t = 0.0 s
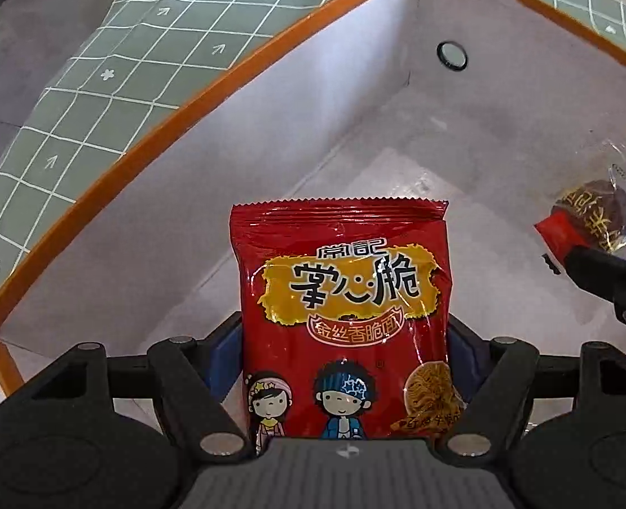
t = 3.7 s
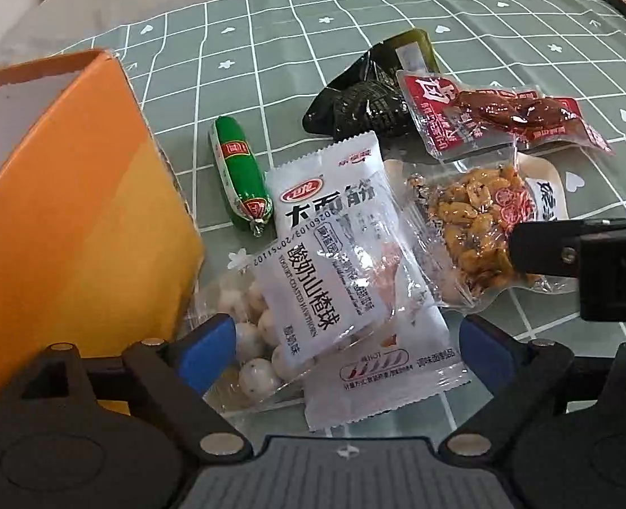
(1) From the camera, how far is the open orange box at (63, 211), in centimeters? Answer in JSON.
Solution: {"answer_cm": 10.9}
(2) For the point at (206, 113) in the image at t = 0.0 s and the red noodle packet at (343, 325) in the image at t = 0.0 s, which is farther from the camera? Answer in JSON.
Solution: {"answer": "point at (206, 113) in the image at t = 0.0 s"}
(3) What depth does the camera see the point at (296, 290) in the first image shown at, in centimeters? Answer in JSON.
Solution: {"answer_cm": 14.0}
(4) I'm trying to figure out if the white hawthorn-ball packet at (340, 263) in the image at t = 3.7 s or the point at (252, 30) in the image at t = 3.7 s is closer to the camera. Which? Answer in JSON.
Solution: {"answer": "white hawthorn-ball packet at (340, 263) in the image at t = 3.7 s"}
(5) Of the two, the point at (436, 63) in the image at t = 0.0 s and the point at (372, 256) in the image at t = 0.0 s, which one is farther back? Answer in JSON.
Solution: {"answer": "point at (436, 63) in the image at t = 0.0 s"}
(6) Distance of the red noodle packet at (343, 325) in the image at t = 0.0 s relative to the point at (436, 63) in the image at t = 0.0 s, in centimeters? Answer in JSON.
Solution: {"answer_cm": 20.7}
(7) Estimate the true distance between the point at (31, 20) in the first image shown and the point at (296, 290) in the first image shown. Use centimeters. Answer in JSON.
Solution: {"answer_cm": 172.7}
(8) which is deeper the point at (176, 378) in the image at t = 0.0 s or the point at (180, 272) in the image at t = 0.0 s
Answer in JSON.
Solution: {"answer": "point at (180, 272) in the image at t = 0.0 s"}
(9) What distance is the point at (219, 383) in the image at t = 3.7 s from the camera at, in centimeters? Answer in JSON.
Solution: {"answer_cm": 16.8}
